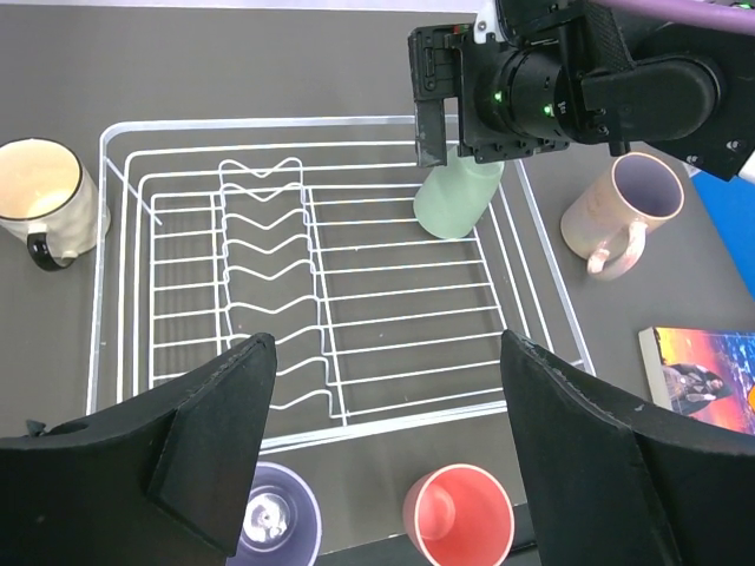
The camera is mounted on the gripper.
**Question:** Horizontally speaking, is the pink cup between the lavender tumbler and the right edge of the image?
[1] yes
[2] no
**Answer:** [1]

**Question:** So that the arms' paths don't cross, which object should the left-hand arm in the image handle, the lavender tumbler or the pink cup?
[1] the pink cup
[2] the lavender tumbler
**Answer:** [2]

